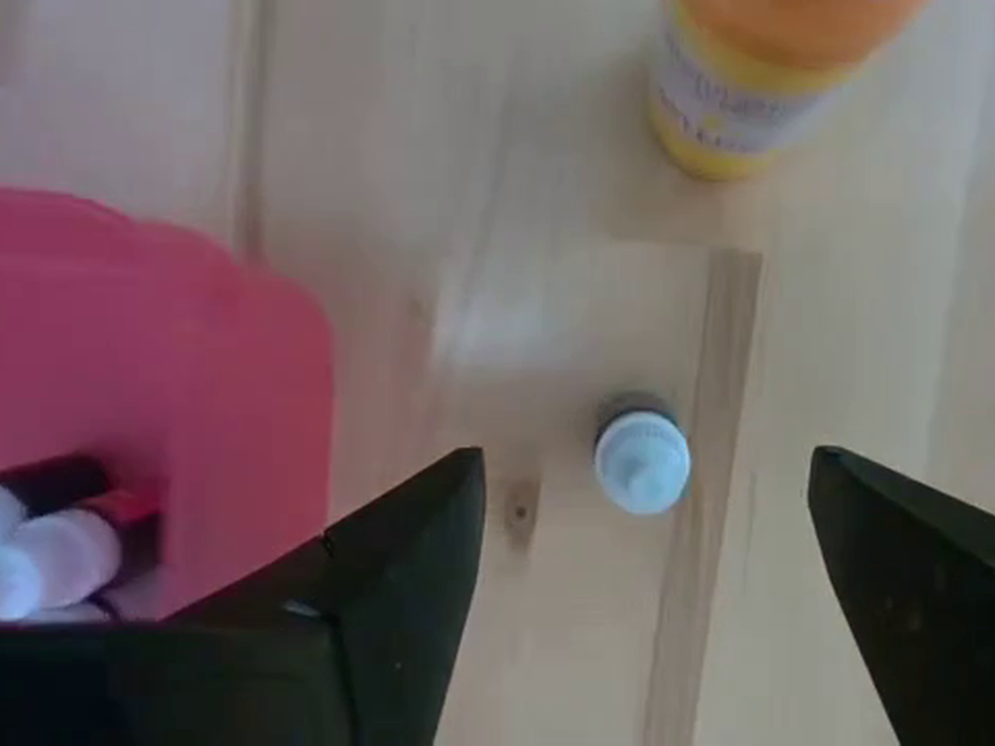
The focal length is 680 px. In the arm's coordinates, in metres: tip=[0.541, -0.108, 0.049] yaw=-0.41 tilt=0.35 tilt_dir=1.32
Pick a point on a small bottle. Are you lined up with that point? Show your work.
Small bottle: pixel (86, 548)
Where the gripper would land: (663, 477)
Error right in the picture ~ -0.113 m
Error up in the picture ~ -0.016 m
Picture right, in the arm's axes = (cos(yaw), sin(yaw)) = (cos(-0.41), sin(-0.41)) = (0.917, -0.399)
Picture up, in the arm's axes = (-sin(yaw), cos(yaw)) = (0.399, 0.917)
Move = error right * picture right + error up * picture up = -0.113 * (0.917, -0.399) + (-0.016) * (0.399, 0.917) = (-0.110, 0.030) m
Goal = tip + move = (0.541, -0.108) + (-0.110, 0.030) = (0.431, -0.078) m
Length of the move = sqrt((-0.110)**2 + 0.030**2) = 0.114 m
Lined up (within 0.02 m)? 0.114 >= 0.02, so no
